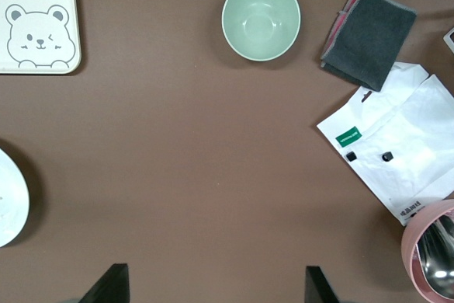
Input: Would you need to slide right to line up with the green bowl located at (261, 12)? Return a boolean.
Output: true
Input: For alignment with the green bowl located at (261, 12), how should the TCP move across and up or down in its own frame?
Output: right 4.9 centimeters; up 26.6 centimeters
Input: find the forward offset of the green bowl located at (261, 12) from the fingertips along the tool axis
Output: 35.6 centimeters
